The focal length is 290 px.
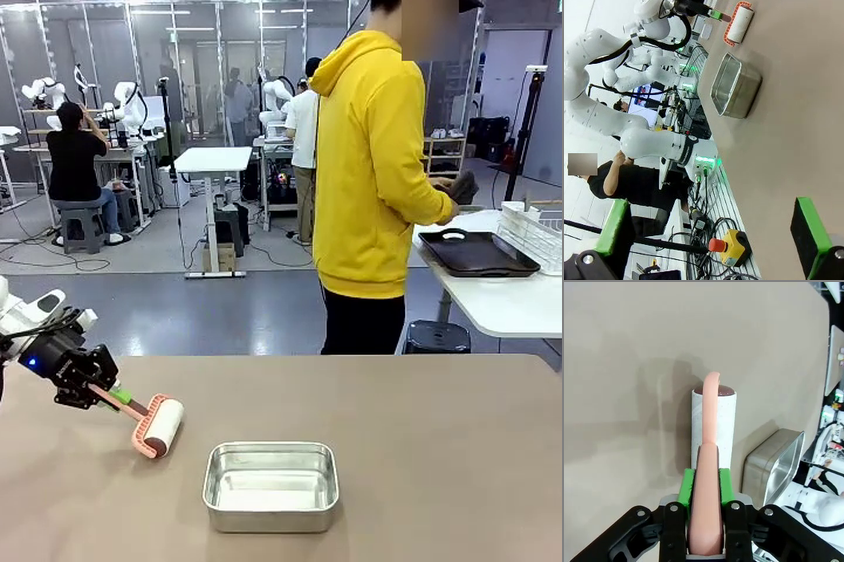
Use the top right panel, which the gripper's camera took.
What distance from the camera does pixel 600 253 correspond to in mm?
102

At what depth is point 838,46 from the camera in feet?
1.194

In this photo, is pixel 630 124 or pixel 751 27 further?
pixel 630 124

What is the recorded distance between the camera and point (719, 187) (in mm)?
1097

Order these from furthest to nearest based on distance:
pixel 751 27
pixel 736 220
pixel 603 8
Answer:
pixel 603 8, pixel 736 220, pixel 751 27

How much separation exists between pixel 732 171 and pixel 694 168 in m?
0.541

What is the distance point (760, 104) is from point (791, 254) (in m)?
0.316

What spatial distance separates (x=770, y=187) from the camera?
17.83 inches

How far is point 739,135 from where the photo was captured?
64.4 cm

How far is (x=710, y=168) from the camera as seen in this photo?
3.800 feet

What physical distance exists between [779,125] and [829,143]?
0.464 feet

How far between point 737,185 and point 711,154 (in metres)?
0.588

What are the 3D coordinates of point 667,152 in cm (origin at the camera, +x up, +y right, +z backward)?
(-5.1, -14.6, -113.5)

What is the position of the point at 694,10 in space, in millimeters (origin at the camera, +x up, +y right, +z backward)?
(413, -34, -859)

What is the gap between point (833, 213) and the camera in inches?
11.88

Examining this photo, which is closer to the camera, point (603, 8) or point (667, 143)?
point (667, 143)

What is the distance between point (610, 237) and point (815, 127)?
333 mm

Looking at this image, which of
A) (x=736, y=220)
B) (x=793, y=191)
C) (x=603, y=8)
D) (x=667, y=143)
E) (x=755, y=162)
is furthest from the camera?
(x=603, y=8)

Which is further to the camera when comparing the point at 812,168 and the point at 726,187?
the point at 726,187

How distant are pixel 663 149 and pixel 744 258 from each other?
549 millimetres

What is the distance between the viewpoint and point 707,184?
123.9 centimetres

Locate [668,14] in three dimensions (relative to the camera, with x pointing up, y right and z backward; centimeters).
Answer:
(43.1, -12.5, -92.7)

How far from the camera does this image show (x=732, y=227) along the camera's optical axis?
88.4 centimetres
